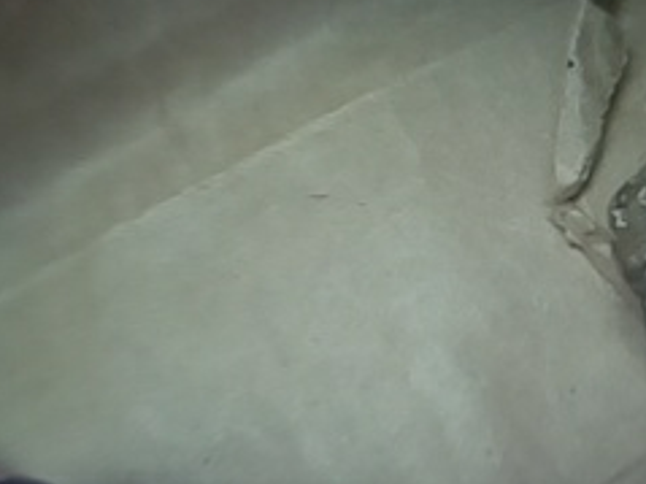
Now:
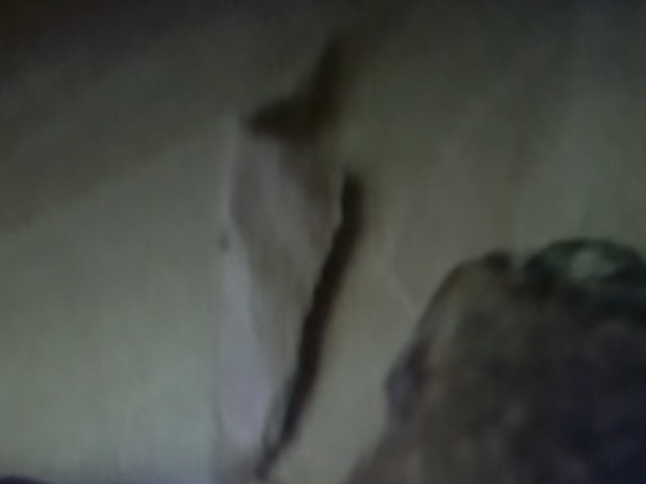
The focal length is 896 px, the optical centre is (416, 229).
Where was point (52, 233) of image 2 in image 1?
[441, 70]
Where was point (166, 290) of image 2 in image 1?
[510, 105]
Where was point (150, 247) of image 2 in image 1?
[499, 81]
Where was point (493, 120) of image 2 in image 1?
out of view
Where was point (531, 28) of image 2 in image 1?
out of view
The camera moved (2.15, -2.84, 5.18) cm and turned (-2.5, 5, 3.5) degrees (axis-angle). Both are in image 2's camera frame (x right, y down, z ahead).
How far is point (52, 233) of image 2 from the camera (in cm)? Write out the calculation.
In image 1: (441, 70)
Lens distortion: small
Without the rotation = (441, 70) rotated by (2.5, -5, -3.5) degrees = (352, 30)
Shift in x = 352 - 52 = 300 px
Pixels from centre = 352 - 416 = -64 px
Depth = (focal length * move right - pixels from centre * move ahead) / shift = (896 * 2.15 - (-64) * 5.18) / 300 = (1926.4 - (-331.52)) / 300 = 2257.92 / 300 = 7.5 cm
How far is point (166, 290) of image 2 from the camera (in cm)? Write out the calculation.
In image 1: (510, 105)
Lens distortion: small
Without the rotation = (510, 105) rotated by (2.5, -5, -3.5) degrees = (423, 62)
Shift in x = 423 - 166 = 257 px
Pixels from centre = 423 - 416 = 7 px
Depth = (focal length * move right - pixels from centre * move ahead) / shift = (896 * 2.15 - 7 * 5.18) / 257 = (1926.4 - 36.26) / 257 = 1890.14 / 257 = 7.4 cm
